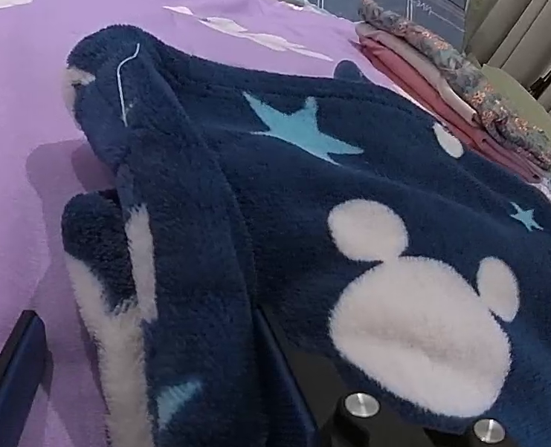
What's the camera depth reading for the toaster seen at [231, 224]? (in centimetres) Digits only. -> Not in frame
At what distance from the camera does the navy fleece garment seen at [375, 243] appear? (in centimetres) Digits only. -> 14.4
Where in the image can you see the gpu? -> Can't see any gpu
